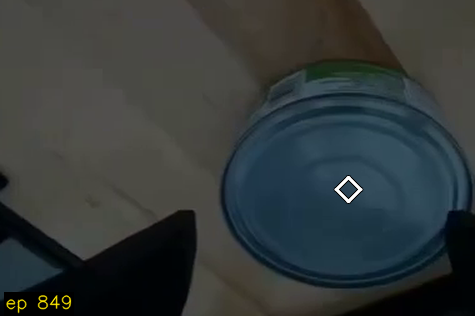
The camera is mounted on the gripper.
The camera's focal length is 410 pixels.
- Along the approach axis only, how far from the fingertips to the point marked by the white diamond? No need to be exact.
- 19 millimeters
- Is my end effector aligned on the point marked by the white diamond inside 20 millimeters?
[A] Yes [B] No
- A
